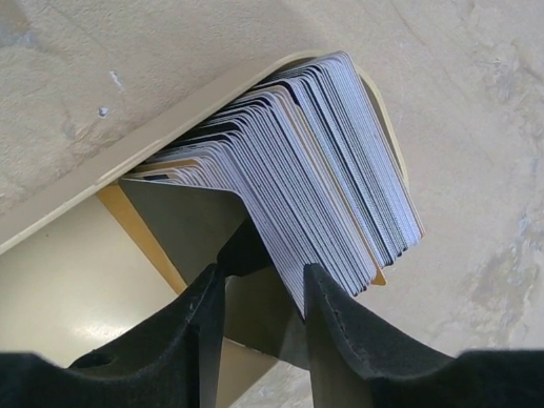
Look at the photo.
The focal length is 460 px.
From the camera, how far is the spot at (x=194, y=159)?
The spot at (x=194, y=159) sits about 0.136 m away.
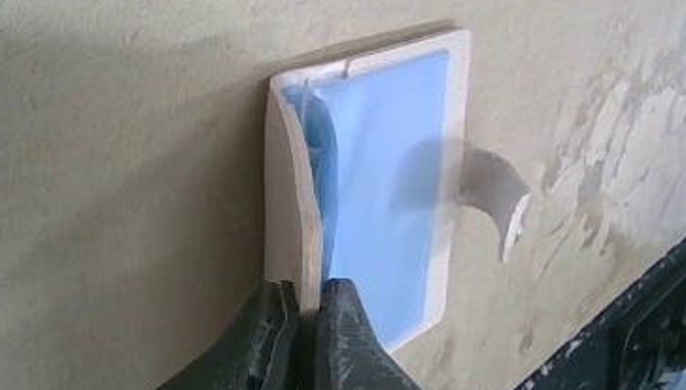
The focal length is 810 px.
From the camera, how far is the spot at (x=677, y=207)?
The spot at (x=677, y=207) sits about 0.486 m away.
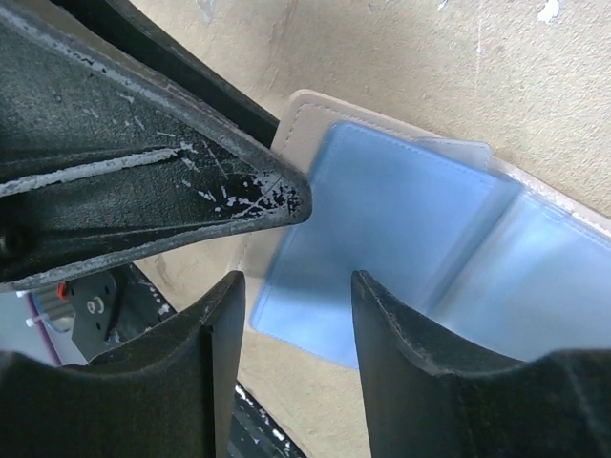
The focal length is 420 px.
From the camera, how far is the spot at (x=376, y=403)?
The spot at (x=376, y=403) sits about 0.098 m away.
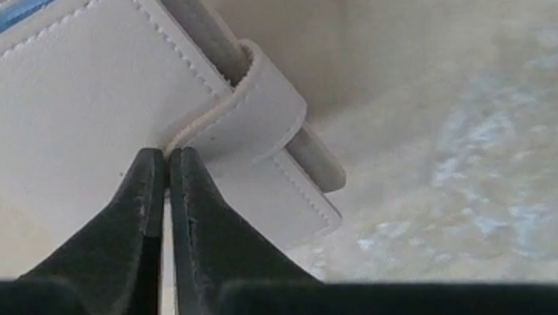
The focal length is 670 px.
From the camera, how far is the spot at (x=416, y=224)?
The spot at (x=416, y=224) sits about 0.230 m away.
